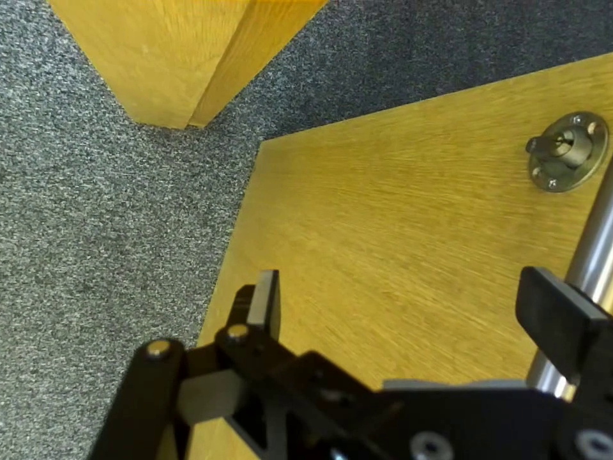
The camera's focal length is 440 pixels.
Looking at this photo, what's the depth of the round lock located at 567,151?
23.4cm from the camera.
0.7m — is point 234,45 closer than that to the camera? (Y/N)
Y
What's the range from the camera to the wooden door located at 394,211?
About 40.9cm from the camera.
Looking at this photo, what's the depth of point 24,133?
Estimated at 95.8cm.
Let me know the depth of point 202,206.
Looks like 109.4cm.
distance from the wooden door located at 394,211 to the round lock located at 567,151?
Around 18.6cm.
